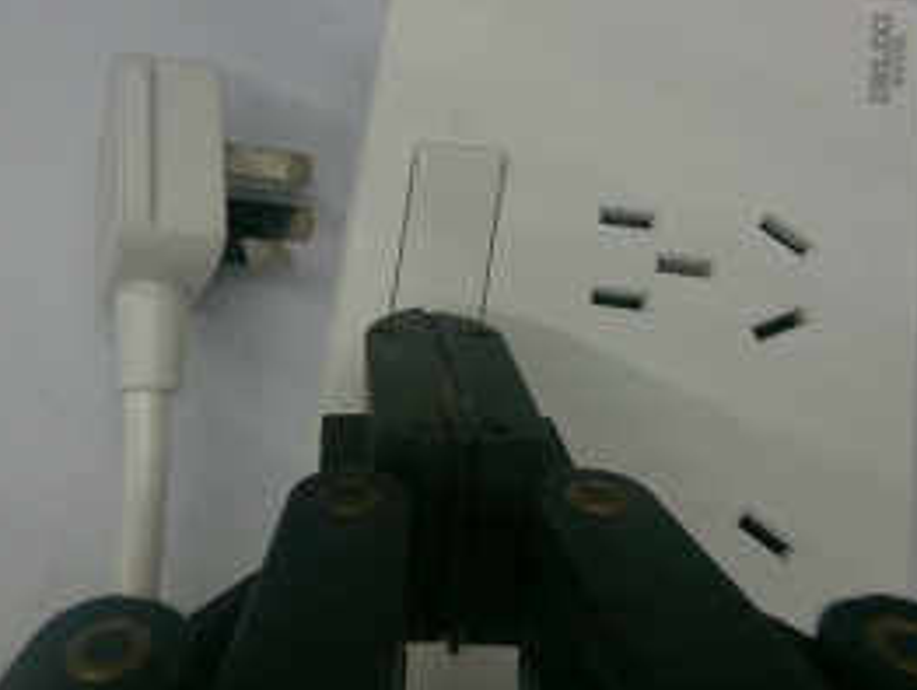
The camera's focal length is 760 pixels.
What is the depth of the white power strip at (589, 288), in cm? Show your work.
Physical span ≈ 8.3 cm
Endpoints: (346, 266), (914, 319)
Span in pixels = √((914 − 346)² + (319 − 266)²) = 570 px
Depth = focal length × physical span ÷ span in pixels = 760 × 8.3 ÷ 570 = 11.1 cm
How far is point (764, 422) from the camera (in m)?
0.11
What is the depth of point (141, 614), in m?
0.06
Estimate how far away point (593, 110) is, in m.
0.12
